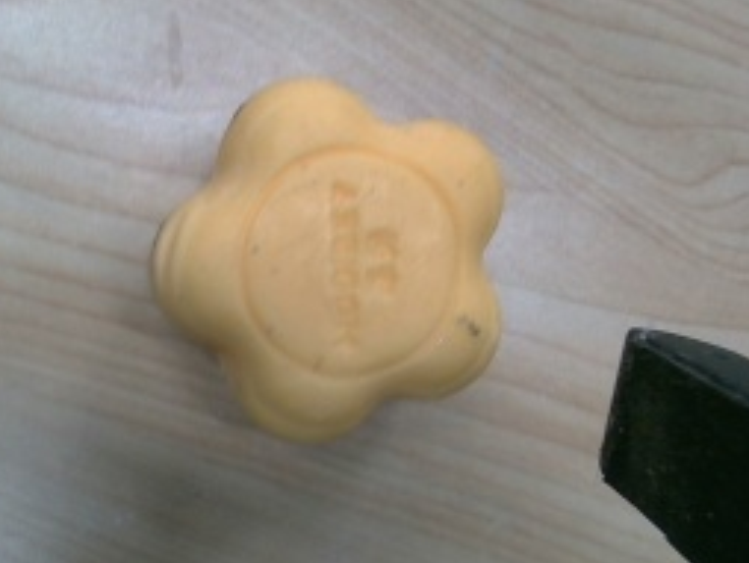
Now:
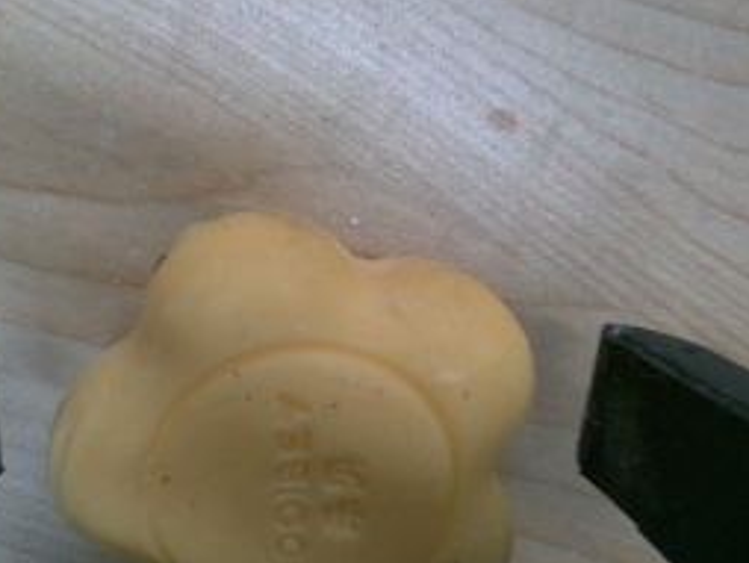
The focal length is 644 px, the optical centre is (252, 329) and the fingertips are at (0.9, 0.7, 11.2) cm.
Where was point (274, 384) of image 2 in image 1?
[330, 175]
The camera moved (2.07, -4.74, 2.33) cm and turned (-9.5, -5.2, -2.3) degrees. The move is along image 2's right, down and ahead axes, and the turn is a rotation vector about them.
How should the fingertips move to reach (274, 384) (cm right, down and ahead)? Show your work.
Same point in image 1: (330, 175)
Lens distortion: small
Corrected for the turn = (330, 175) rotated by (9.5, 5.2, 2.3) degrees = (405, 57)
Disparity in y = 57 - 384 = -327 px
Pixels from centre = 57 - 329 = -272 px
Depth = (focal length · move down - pixels from centre · move ahead) / disparity = (644 · (-4.74) - (-272) · 2.33) / (-327) = (-3052.56 - (-633.76)) / (-327) = -2418.8 / (-327) = 7.4 cm
Right of the camera = (x - centre x) · depth / focal length = (274 - 252) · 7.4 / 644 = 0.3 cm
Down from the camera = (y - centre y) · depth / focal length = (384 - 329) · 7.4 / 644 = 0.6 cm
From the fingertips = (right, down, depth) - fingertips = (0.3, 0.6, 7.4) - (0.9, 0.7, 11.2) = (-0.6, -0.1, -3.8) cm
Between the fingers? maybe
